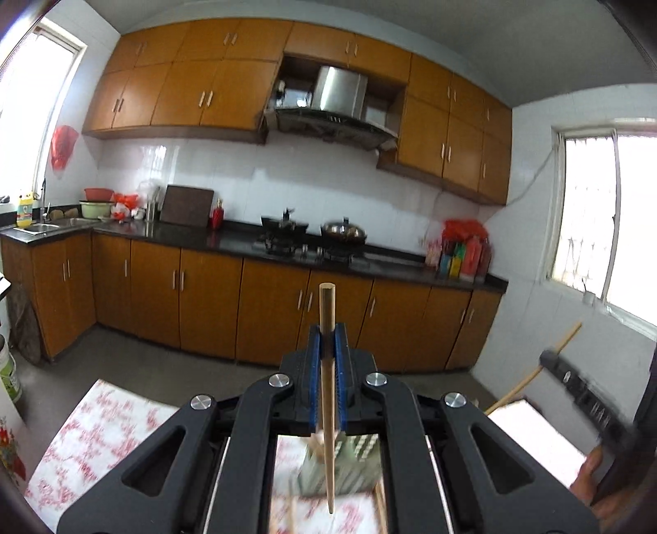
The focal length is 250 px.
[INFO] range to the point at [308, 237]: 1.71m.
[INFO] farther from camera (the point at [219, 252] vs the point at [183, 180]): The point at [183, 180].
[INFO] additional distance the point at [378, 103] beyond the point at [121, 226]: 0.46m.
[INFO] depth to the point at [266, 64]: 1.19m.
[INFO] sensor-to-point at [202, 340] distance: 1.34m.
